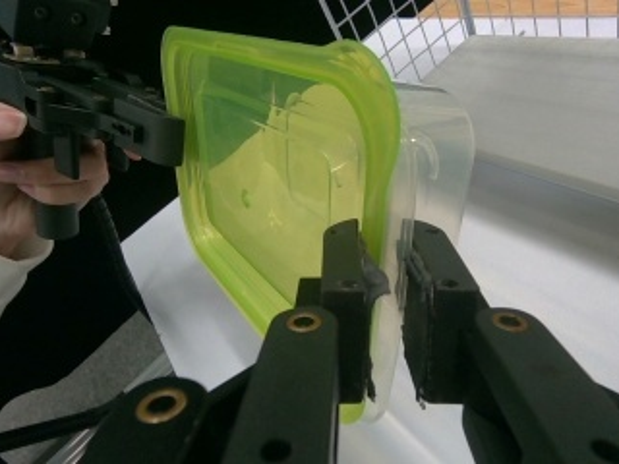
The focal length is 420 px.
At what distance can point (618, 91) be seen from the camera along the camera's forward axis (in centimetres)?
29.2

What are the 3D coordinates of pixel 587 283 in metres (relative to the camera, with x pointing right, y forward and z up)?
(0.159, 0.228, -0.030)

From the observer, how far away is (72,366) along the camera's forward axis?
1.324 m

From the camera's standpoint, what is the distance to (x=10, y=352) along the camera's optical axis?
3.963 ft

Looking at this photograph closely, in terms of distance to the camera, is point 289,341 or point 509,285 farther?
point 509,285

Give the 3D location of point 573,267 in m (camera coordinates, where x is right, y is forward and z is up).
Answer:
(0.158, 0.237, -0.021)

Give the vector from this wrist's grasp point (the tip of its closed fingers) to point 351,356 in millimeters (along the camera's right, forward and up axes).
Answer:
(-11, -35, -16)

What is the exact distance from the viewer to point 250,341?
1.073 ft

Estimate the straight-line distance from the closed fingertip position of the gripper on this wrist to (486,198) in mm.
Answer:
226

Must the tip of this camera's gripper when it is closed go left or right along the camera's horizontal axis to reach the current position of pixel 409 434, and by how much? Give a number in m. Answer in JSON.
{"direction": "right", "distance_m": 0.036}

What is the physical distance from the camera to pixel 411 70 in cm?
46.6

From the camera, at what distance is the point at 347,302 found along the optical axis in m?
0.075

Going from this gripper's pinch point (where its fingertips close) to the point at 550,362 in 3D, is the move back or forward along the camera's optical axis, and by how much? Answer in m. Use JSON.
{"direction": "back", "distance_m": 0.054}

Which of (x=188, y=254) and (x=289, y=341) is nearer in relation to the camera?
(x=289, y=341)

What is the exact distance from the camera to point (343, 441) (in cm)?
24.0

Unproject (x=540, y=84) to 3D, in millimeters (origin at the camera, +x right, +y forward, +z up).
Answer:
(196, 339, 125)

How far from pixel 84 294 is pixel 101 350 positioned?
0.240 meters

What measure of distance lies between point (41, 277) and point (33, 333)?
18.0 centimetres

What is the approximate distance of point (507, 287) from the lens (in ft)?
0.823

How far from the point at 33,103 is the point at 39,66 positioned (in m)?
0.035

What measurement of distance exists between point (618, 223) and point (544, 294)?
0.066 metres

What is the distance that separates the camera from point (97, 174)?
0.866 ft

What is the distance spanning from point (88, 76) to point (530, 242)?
0.934 ft

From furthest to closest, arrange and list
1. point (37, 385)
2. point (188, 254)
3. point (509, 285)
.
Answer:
point (37, 385), point (188, 254), point (509, 285)

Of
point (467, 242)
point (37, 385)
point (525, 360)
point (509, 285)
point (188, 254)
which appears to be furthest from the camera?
point (37, 385)

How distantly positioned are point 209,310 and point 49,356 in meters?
1.149

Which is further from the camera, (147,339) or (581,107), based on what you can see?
(147,339)
